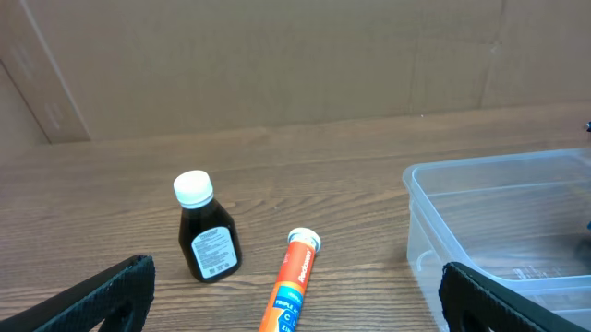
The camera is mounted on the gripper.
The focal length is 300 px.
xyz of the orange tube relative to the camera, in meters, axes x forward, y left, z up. (0.240, 0.008, -0.108)
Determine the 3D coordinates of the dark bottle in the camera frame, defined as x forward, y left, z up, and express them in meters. (0.267, 0.079, -0.061)
